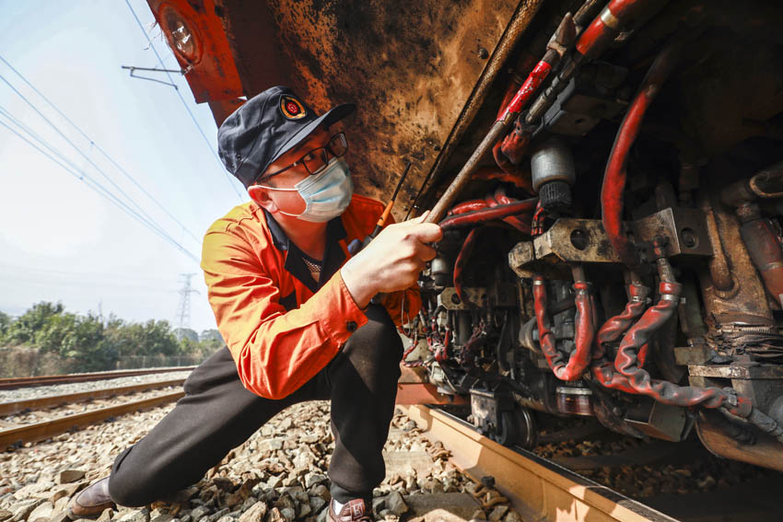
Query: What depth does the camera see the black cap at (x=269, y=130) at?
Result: 844 millimetres
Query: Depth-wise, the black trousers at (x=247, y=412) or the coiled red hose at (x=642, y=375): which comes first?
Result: the coiled red hose
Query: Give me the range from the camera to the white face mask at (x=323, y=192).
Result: 899 millimetres
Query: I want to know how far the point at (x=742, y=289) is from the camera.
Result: 760 millimetres
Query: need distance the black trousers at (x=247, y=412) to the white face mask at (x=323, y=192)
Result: 480 millimetres
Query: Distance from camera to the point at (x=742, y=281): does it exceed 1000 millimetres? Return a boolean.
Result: false
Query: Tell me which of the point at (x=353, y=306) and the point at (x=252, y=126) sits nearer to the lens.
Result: the point at (x=353, y=306)
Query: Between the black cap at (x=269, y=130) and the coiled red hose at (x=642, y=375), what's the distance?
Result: 828 millimetres
